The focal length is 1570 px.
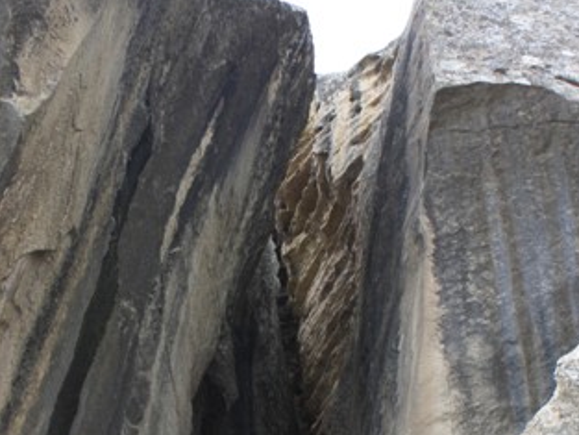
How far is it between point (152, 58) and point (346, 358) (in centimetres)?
452

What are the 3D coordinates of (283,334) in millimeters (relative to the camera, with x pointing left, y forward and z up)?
(71, 20368, -1508)

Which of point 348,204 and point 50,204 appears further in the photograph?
point 348,204

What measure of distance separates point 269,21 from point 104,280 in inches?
148

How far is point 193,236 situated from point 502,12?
3.62 meters

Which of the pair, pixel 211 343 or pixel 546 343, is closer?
pixel 546 343

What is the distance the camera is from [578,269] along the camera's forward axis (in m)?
13.4

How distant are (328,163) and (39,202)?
24.2ft

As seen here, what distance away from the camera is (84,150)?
529 inches

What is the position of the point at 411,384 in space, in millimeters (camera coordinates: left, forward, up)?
(-1054, 13631, -1439)

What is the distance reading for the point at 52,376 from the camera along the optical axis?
13.3 metres

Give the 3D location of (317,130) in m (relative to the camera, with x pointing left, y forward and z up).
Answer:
(-0.36, 20.93, 1.14)

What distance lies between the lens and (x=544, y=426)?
29.9 ft

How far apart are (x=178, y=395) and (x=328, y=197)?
506 cm

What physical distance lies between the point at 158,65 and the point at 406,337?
3.39 metres

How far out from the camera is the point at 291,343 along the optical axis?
66.5 feet

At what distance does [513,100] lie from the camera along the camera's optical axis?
44.1 feet

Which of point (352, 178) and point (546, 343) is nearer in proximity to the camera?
point (546, 343)

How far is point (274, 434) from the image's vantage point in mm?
18668

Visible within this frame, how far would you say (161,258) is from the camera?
587 inches

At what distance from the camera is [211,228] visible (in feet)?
52.1
